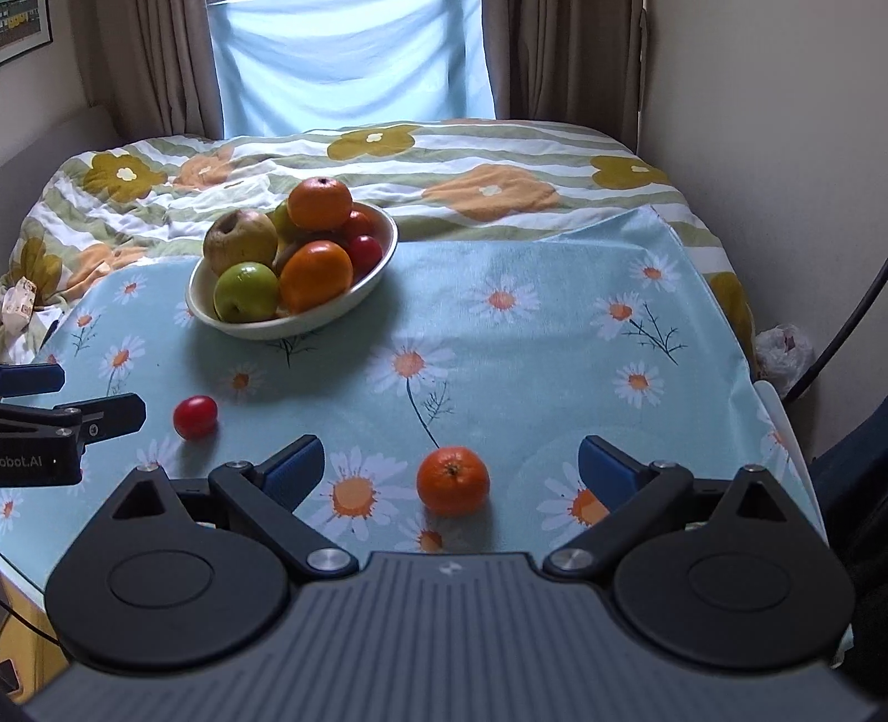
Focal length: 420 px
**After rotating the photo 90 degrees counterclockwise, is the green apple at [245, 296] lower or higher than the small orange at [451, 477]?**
lower

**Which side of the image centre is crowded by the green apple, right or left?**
left

